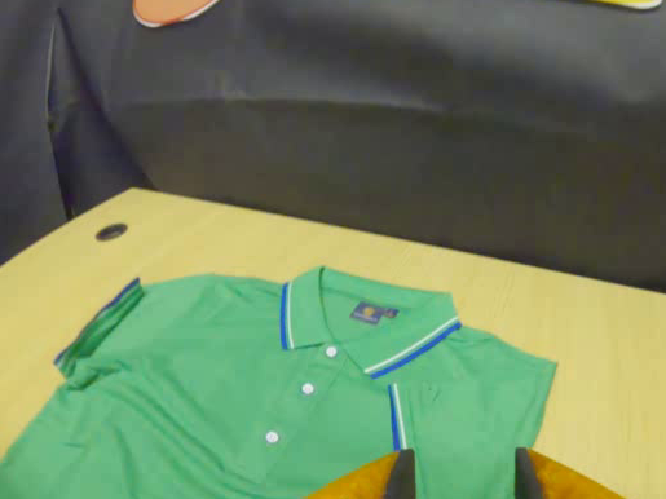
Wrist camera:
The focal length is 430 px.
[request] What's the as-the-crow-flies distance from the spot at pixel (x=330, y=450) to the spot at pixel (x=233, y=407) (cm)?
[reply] 8.4 cm.
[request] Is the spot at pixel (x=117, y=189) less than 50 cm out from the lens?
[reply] No.
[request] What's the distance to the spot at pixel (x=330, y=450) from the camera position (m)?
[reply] 0.244 m.
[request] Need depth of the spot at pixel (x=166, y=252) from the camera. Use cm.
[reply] 51.5 cm.
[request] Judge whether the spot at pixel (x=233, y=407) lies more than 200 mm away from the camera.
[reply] Yes.
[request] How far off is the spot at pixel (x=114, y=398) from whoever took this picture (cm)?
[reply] 28.5 cm.
